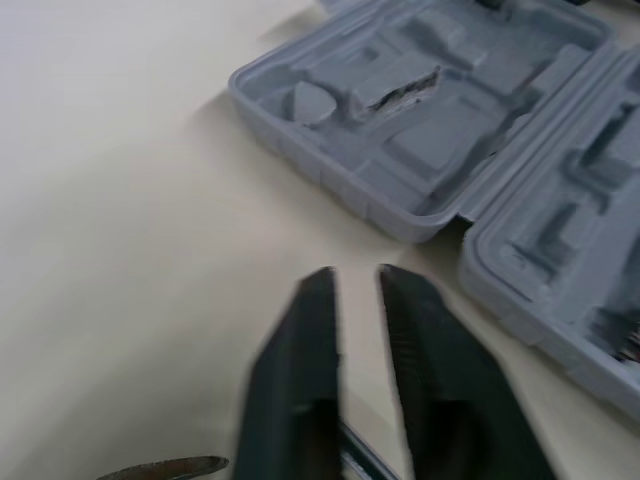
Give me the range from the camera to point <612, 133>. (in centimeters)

19.4 centimeters

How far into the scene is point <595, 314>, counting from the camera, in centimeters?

14.8 centimeters

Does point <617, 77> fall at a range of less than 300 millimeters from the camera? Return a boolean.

true

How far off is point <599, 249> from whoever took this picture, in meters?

0.162 meters

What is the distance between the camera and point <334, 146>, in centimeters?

19.3 centimeters

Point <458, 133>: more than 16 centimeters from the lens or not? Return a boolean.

true

